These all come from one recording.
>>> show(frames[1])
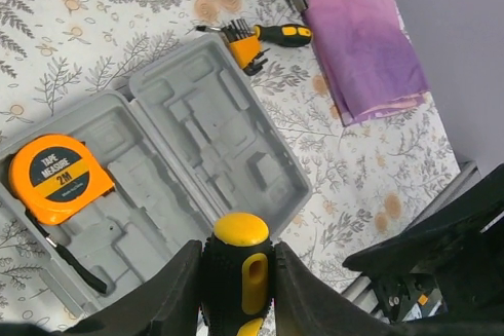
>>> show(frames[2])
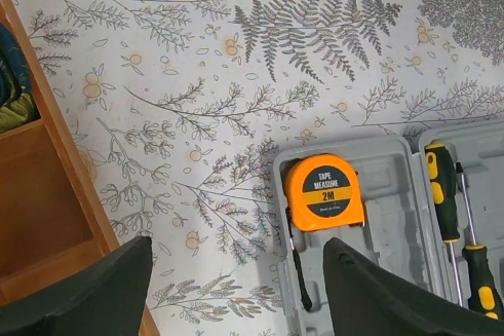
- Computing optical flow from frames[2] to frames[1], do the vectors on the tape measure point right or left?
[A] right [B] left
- B
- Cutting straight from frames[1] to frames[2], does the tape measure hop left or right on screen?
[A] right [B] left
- A
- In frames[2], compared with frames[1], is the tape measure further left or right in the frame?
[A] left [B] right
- B
